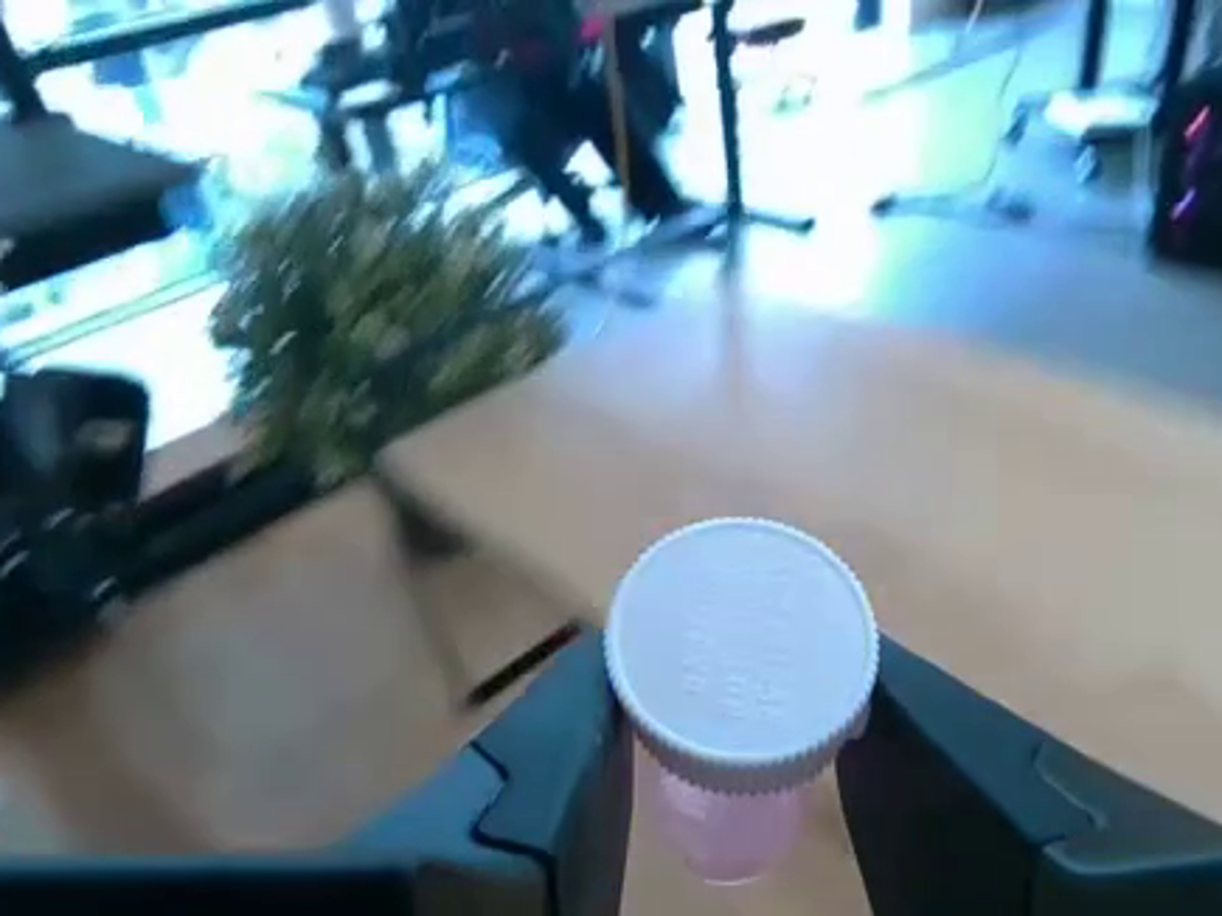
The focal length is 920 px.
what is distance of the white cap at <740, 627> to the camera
The camera is 8.4 centimeters from the white cap at <740, 627>.
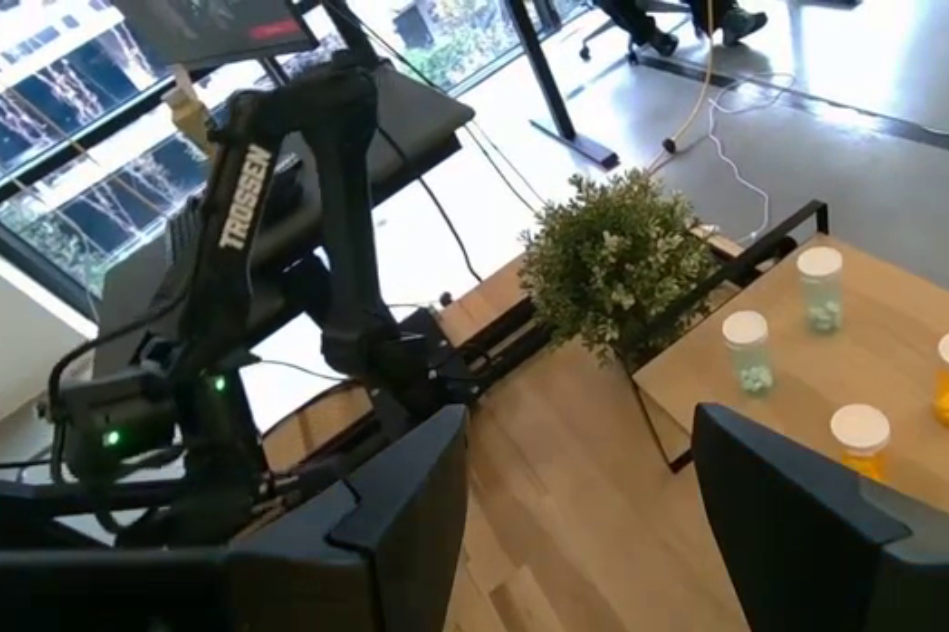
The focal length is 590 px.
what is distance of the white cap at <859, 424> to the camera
The camera is 29.6 centimeters from the white cap at <859, 424>.
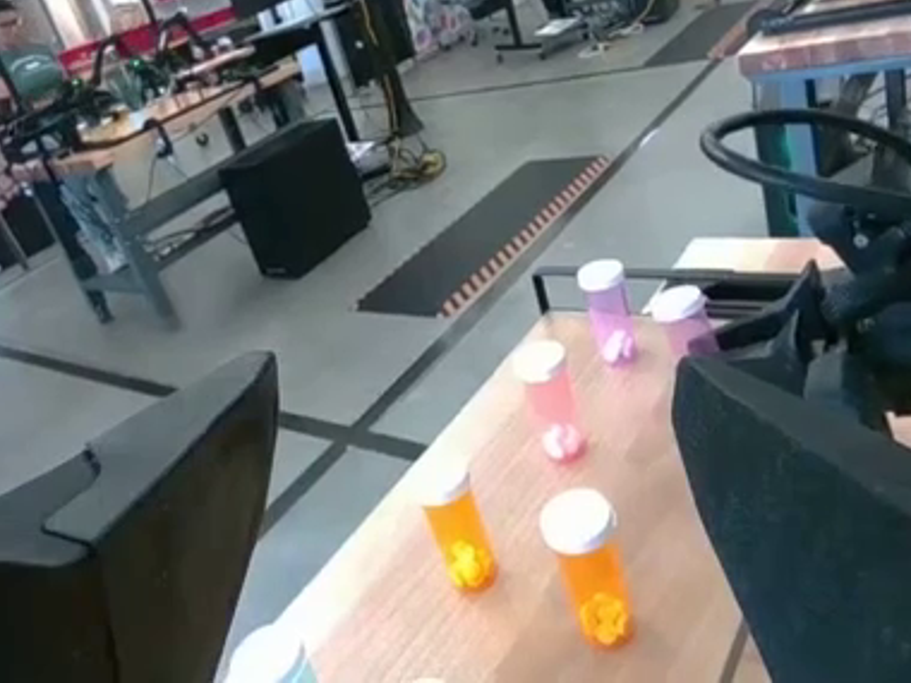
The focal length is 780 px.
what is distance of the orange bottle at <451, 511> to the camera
The camera is 33.7 centimeters from the orange bottle at <451, 511>.
